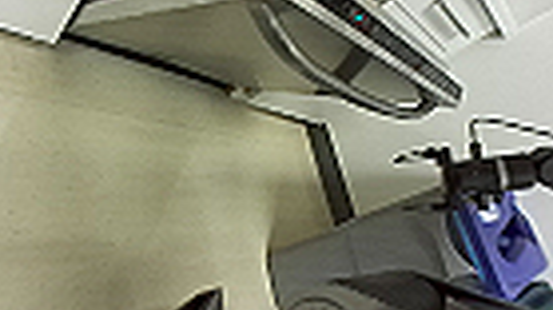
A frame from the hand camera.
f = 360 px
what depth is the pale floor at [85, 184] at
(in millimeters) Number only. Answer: 938
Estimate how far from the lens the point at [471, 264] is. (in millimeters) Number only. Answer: 805
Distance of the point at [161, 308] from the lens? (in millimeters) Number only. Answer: 956
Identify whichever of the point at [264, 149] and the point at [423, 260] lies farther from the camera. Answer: point at [264, 149]
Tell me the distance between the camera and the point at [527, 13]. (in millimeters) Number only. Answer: 1092
